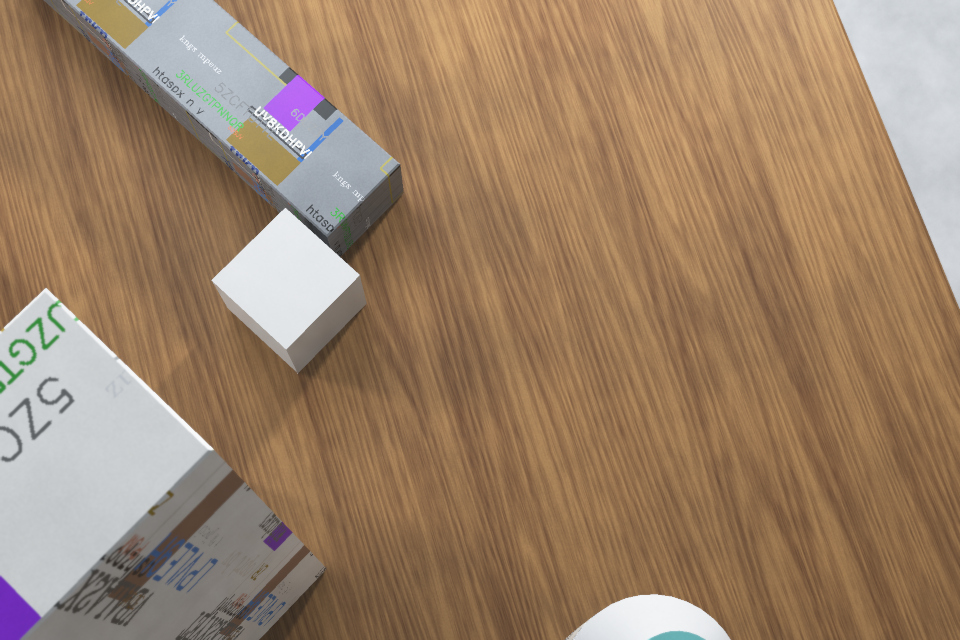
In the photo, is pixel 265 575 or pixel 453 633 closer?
pixel 265 575

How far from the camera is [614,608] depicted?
485 mm

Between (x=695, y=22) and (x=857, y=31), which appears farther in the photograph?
(x=857, y=31)

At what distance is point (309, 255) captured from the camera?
61.0 centimetres

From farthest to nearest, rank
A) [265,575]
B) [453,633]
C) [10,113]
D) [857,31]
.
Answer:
[857,31]
[10,113]
[453,633]
[265,575]

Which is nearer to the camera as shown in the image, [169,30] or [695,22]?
[169,30]

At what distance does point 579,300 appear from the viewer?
65.1 cm

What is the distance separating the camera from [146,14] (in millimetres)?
645

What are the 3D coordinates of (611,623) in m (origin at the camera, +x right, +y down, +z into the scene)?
(0.043, 0.098, 0.476)

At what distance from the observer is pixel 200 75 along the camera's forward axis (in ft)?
2.091

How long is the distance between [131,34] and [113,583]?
1.144ft

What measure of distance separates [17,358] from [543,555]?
32.1cm

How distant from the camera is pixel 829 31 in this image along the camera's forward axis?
2.252 ft

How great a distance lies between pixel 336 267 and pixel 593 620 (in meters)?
0.198

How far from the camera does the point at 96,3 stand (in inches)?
25.42

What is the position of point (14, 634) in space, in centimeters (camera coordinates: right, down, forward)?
(-10.5, 7.1, 32.9)

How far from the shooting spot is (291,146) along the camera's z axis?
62.9cm

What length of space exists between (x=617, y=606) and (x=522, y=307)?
195 millimetres

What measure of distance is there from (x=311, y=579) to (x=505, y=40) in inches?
10.35

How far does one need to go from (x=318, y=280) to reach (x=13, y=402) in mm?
270

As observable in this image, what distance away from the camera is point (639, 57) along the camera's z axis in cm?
68.2

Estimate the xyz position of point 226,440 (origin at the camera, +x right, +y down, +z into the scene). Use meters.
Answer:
(-0.110, 0.052, 0.633)

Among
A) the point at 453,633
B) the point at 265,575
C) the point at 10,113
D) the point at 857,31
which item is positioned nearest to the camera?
the point at 265,575
